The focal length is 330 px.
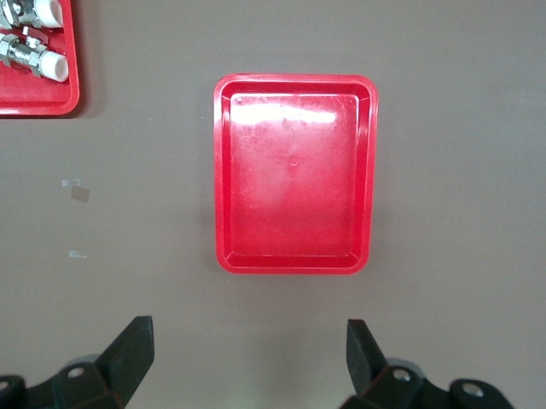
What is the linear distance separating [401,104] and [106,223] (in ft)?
1.834

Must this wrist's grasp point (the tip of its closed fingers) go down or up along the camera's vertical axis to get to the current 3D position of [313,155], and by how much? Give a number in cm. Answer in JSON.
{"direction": "up", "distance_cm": 14.7}

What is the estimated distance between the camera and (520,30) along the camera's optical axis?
53.8 cm

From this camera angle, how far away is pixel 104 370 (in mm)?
113

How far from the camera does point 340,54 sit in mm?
545

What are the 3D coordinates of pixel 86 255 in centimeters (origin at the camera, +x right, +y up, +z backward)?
(-34.6, -9.1, -60.2)

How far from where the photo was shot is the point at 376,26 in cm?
53.7

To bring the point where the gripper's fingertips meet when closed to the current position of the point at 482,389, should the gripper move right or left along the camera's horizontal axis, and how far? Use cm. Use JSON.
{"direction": "right", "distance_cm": 7.0}

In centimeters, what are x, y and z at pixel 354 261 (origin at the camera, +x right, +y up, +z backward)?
(13.9, -9.7, -58.1)

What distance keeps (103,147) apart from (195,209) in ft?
0.624

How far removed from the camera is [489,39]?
0.541 m

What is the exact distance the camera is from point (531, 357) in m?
0.638

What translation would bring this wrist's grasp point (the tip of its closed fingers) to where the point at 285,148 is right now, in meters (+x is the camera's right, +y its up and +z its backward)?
(0.028, 0.158, -0.406)

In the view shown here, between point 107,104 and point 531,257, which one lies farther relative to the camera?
point 531,257

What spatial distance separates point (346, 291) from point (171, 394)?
405mm

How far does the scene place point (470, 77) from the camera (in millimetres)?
551

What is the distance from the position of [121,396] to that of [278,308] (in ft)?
1.706

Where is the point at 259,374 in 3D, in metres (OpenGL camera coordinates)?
(-0.030, -0.331, -0.644)

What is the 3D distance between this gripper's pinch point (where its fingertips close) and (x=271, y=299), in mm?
468

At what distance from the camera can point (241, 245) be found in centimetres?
59.9

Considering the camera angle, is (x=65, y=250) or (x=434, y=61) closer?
(x=434, y=61)

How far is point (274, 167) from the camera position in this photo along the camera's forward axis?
22.64 inches

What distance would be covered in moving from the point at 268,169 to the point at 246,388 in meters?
0.432

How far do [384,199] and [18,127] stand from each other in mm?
648
